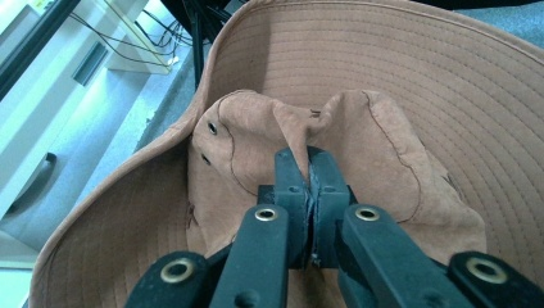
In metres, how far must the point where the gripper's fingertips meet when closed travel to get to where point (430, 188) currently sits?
0.07

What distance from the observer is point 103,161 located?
1524mm

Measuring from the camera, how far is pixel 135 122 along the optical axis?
62.05 inches

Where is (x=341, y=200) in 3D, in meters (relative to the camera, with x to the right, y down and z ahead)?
(0.020, 0.014, 0.081)

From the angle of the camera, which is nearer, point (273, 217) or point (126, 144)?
point (273, 217)

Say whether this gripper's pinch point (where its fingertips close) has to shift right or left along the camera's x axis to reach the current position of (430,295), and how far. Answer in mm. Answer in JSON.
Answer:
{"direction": "right", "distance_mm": 19}

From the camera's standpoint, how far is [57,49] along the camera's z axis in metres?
1.15

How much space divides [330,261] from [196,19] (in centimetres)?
143.0

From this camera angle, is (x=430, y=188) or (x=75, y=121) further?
(x=75, y=121)

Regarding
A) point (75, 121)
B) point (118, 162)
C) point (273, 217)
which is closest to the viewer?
point (273, 217)

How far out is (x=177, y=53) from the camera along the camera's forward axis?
1.71 m

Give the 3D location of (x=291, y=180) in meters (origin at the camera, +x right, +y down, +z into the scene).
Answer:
(0.006, 0.008, 0.089)

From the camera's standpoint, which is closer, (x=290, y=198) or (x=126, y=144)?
(x=290, y=198)

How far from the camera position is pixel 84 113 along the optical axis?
1.75 meters

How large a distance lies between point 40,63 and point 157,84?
60.1 cm

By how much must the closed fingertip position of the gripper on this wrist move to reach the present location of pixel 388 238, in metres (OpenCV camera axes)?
(0.017, 0.012, -0.050)

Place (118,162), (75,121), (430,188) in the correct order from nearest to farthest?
(430,188)
(118,162)
(75,121)

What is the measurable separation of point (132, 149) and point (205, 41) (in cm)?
70.3

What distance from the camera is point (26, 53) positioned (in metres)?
0.82

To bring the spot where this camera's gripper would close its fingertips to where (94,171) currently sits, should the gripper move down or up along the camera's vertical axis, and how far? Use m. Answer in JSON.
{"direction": "down", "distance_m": 0.086}

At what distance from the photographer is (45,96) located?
1153mm

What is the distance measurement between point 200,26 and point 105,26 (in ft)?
1.42

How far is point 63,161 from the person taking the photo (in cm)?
161.9

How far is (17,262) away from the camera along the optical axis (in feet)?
3.84

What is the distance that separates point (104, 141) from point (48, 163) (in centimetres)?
40.8

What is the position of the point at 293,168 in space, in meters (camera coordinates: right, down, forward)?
(0.007, 0.005, 0.098)

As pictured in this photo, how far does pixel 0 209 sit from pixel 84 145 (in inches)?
22.62
